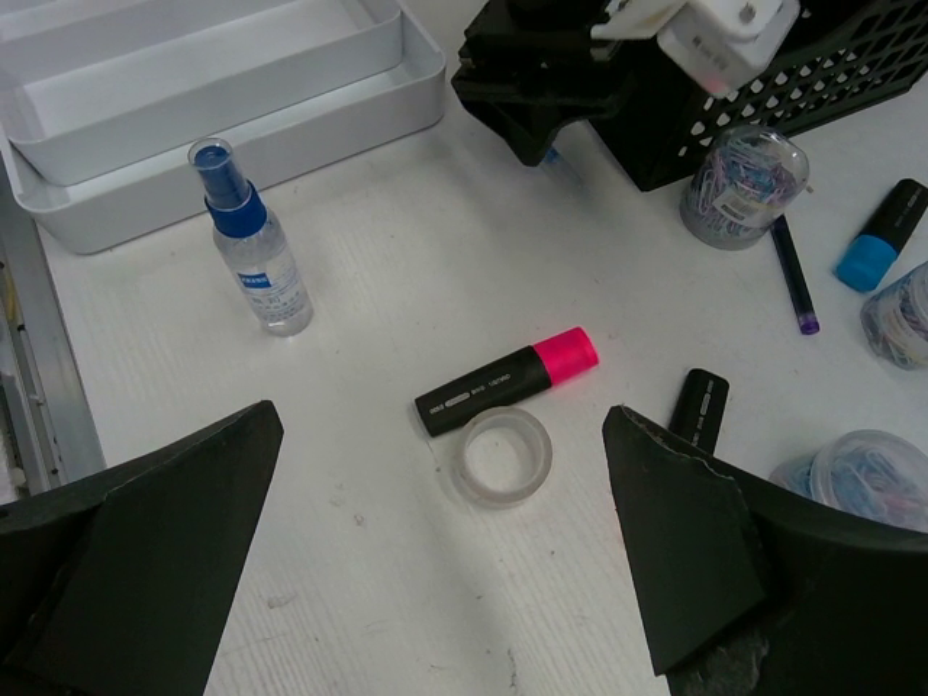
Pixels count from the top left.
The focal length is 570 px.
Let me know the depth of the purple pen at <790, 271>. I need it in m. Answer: 0.364 m
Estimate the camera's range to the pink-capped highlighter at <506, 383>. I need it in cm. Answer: 31.1 cm
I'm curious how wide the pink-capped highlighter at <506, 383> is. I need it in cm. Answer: 2.6 cm
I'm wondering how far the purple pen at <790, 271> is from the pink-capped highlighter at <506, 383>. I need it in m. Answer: 0.207 m
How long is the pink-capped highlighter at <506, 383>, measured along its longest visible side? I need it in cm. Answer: 10.7 cm
